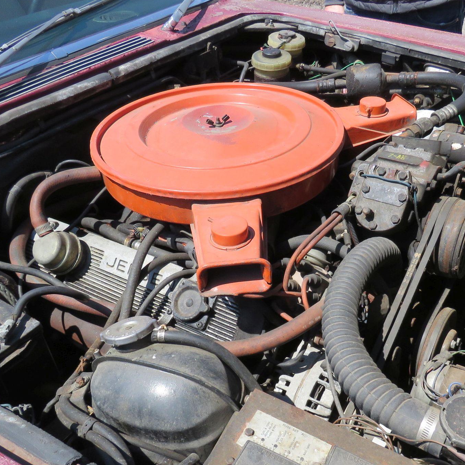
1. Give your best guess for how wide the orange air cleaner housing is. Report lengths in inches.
13.6 in, roughly.
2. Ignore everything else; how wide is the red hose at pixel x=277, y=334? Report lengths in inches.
Around 1.0 in, I'd say.
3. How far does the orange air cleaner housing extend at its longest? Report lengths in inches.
Approximately 20.0 in.
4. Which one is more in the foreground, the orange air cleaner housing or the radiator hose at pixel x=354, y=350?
The radiator hose, I think.
